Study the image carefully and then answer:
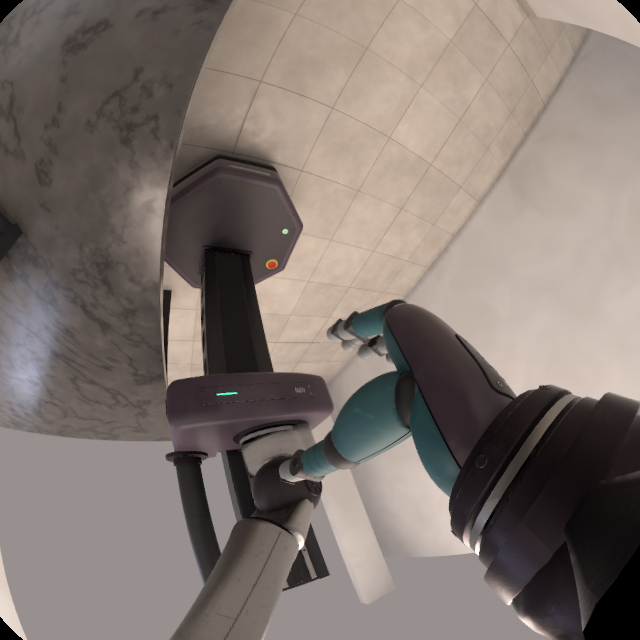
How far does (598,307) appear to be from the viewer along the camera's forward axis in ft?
2.514

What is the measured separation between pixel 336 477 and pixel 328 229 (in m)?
1.874

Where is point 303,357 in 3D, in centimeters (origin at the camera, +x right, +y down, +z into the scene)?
(-13.9, 31.6, 220.1)

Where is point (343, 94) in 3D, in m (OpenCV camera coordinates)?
(0.090, -0.864, 0.746)

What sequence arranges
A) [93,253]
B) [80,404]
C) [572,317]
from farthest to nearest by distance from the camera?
[572,317] → [80,404] → [93,253]

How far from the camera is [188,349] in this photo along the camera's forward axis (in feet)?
5.405

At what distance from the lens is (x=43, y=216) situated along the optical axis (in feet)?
0.573

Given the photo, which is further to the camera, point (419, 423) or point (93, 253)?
point (93, 253)

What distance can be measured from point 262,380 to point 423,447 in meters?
0.345

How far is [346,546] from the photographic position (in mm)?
1501

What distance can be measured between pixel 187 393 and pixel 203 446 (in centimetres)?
14.0

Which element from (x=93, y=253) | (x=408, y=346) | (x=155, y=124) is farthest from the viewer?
(x=93, y=253)

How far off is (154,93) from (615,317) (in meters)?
1.671

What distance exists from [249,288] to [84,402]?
61.8cm

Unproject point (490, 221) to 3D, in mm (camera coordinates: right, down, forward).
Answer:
(1061, -613, 1321)

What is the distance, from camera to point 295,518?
280 millimetres

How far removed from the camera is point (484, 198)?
4.394ft

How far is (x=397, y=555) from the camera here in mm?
1658

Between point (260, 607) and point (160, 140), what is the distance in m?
0.503

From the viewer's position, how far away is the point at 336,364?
250.8 centimetres

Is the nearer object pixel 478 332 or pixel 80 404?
pixel 80 404

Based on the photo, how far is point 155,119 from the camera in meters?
0.171

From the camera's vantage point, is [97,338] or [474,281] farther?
[474,281]
